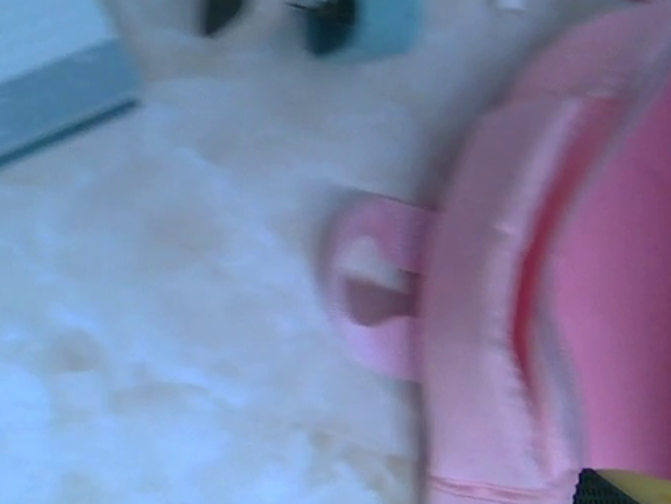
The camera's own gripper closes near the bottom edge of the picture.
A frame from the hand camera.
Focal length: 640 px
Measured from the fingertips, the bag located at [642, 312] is 24.4 cm away.
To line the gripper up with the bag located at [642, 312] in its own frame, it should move 16.0 cm right and 6.7 cm down.
